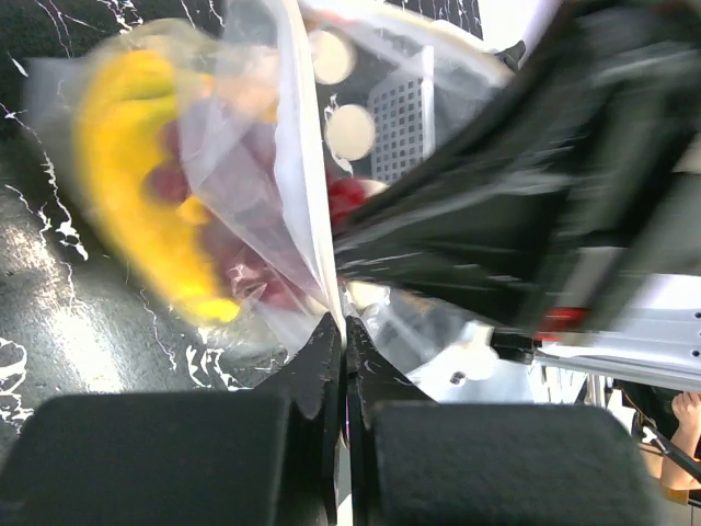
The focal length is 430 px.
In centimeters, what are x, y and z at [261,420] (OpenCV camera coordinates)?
(-0.7, 1.2, 3.3)

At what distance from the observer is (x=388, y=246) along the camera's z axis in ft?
0.52

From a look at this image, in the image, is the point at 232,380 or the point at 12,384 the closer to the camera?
the point at 12,384

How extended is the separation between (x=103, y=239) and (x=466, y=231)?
24.6 centimetres

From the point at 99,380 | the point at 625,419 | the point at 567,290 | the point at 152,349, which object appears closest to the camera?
the point at 567,290

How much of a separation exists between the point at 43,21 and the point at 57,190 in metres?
0.10

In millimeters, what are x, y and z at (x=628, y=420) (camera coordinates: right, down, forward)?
(874, 485, 1337)

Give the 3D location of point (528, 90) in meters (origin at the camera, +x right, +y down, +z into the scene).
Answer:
(0.050, -0.051, 0.121)

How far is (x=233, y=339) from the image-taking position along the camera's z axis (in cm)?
35.9

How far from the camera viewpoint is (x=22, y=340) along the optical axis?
251 mm

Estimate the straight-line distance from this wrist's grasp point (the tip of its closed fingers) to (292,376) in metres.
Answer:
0.06

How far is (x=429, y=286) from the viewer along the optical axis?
16.0cm

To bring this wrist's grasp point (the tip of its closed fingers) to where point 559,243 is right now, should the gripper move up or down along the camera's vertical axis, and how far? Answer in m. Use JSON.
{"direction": "up", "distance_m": 0.026}

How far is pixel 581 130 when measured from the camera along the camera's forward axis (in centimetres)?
11.1

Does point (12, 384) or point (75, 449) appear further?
point (12, 384)

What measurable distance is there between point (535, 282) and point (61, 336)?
0.28 metres

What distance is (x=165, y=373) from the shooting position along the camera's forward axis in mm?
316

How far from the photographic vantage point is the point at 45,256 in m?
0.26

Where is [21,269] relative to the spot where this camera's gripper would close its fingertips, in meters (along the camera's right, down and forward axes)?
(-0.194, -0.018, 0.100)

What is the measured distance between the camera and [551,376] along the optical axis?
992 mm

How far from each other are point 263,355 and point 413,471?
0.37 metres

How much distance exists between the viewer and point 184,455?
31mm

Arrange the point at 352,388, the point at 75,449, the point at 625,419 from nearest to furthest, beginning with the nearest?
the point at 75,449 → the point at 352,388 → the point at 625,419

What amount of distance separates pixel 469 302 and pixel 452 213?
36 mm

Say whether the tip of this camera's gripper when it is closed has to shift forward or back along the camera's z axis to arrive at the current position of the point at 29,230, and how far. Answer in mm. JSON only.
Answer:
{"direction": "forward", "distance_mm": 102}

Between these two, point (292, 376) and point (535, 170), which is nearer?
point (292, 376)

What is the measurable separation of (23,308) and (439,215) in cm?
25.3
